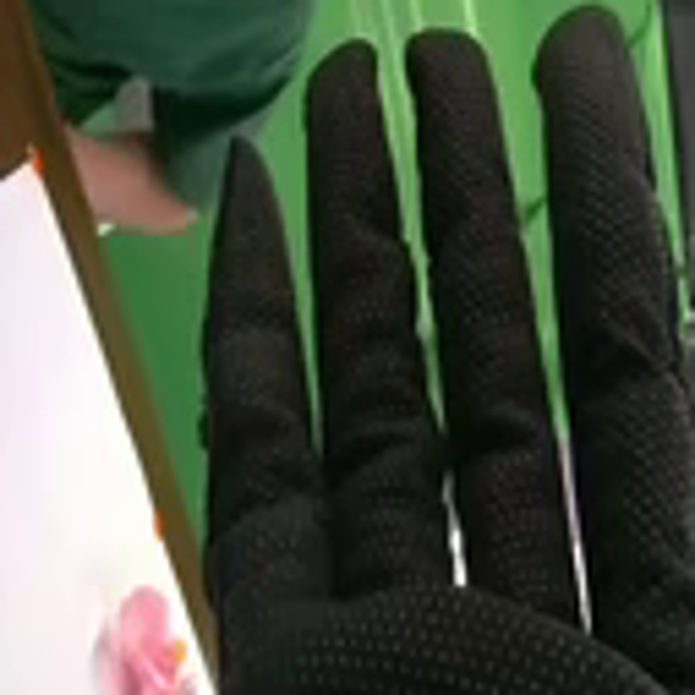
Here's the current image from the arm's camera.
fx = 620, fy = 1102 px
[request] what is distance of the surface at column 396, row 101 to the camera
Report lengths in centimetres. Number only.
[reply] 142.7
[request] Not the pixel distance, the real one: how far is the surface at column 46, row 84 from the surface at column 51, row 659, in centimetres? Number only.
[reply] 23.3
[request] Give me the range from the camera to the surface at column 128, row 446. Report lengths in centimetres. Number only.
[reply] 43.8
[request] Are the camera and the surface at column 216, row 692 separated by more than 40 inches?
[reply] No
